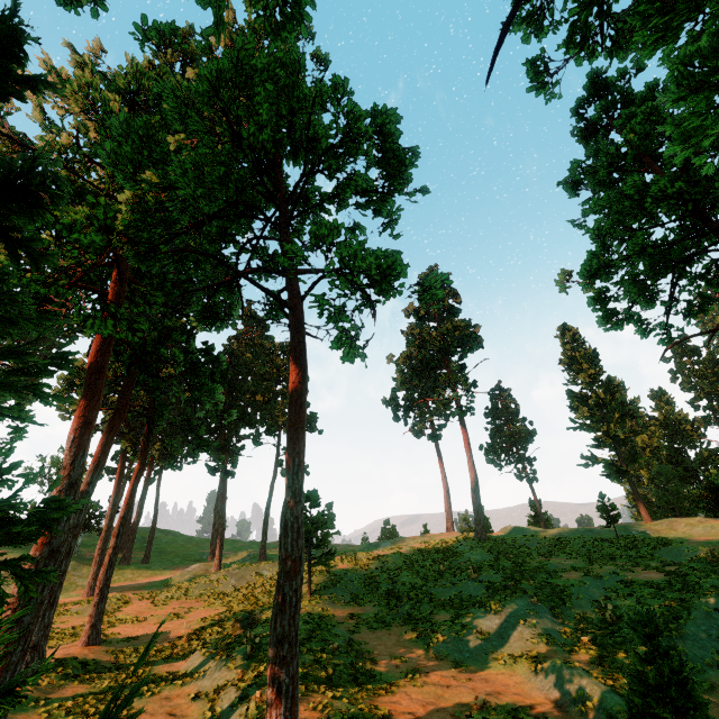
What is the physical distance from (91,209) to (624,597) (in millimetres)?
28075

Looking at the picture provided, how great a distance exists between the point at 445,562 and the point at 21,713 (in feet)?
70.2

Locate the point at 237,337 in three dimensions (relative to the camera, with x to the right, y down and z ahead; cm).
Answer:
(-1876, -337, 5534)

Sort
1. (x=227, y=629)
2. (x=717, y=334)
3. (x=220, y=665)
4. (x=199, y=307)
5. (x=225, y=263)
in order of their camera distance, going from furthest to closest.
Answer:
(x=717, y=334), (x=227, y=629), (x=220, y=665), (x=199, y=307), (x=225, y=263)

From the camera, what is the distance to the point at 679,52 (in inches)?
146

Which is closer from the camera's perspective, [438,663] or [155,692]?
[155,692]

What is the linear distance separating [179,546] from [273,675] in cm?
5421

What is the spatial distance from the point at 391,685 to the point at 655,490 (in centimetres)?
5210

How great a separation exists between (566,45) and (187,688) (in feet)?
70.1

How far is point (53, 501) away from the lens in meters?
4.74

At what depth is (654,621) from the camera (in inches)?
319

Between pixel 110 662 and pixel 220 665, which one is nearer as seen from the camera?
pixel 220 665

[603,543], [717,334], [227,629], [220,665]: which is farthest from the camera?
[717,334]

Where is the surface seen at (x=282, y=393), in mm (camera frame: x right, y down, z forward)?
(-8603, 3830, 40188)

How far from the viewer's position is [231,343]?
181 ft

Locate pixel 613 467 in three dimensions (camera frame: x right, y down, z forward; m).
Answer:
(27.23, 11.60, 38.47)

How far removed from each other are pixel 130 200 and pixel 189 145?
2651 millimetres

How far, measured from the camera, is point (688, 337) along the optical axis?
40.3 ft

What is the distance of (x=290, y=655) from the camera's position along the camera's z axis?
23.2 feet

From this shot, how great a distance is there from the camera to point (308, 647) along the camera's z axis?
1398 cm

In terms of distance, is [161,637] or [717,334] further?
[717,334]

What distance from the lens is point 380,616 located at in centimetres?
1969

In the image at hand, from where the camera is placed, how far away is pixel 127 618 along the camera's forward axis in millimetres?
22031
